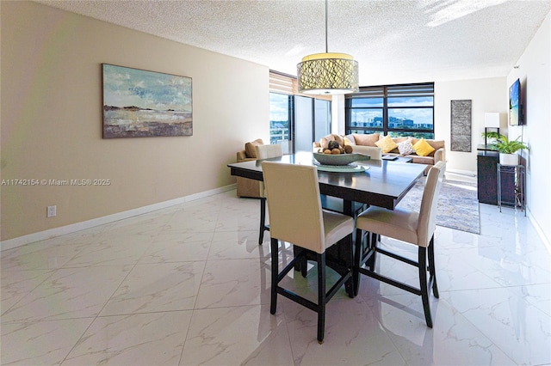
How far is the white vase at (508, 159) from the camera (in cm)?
418.8
